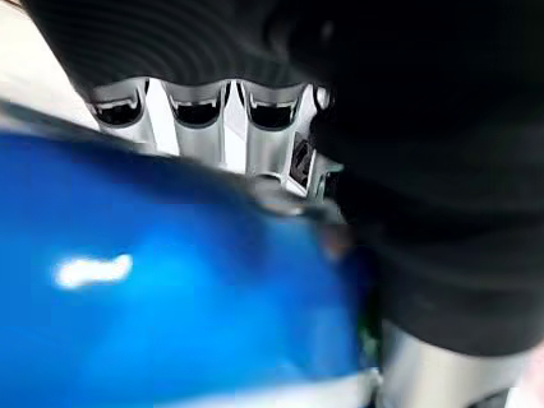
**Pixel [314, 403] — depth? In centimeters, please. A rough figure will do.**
9 centimeters.

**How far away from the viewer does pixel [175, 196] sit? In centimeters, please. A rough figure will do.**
9 centimeters.

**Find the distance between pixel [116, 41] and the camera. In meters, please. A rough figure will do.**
0.09 meters.

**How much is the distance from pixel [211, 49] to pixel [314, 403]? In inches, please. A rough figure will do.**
3 inches.

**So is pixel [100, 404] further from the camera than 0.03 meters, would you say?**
Yes.

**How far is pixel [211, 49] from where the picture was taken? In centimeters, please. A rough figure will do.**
9 centimeters.

